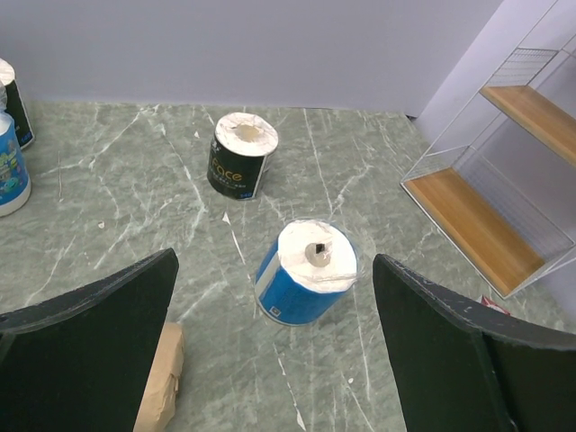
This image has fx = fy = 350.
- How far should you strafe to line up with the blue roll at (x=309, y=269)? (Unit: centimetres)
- Right: 3.1 centimetres
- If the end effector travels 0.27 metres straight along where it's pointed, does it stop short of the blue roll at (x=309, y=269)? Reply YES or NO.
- NO
